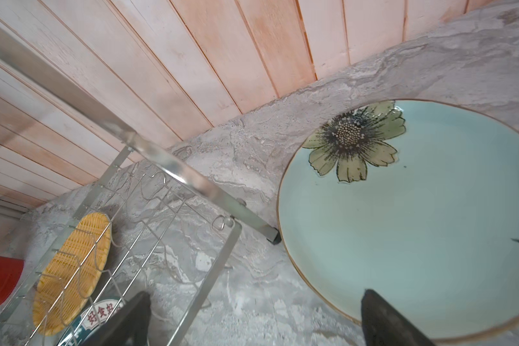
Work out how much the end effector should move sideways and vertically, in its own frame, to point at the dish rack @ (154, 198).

16.8 centimeters to the left, 10.7 centimeters down

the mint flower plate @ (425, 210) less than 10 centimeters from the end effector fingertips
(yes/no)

No

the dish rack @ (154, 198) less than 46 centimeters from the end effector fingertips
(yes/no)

Yes

